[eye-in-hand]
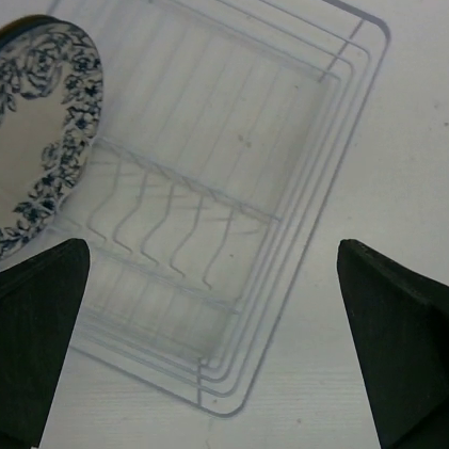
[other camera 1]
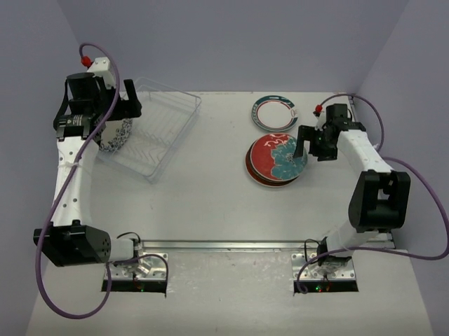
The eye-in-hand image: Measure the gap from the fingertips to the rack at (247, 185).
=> 33.7cm.
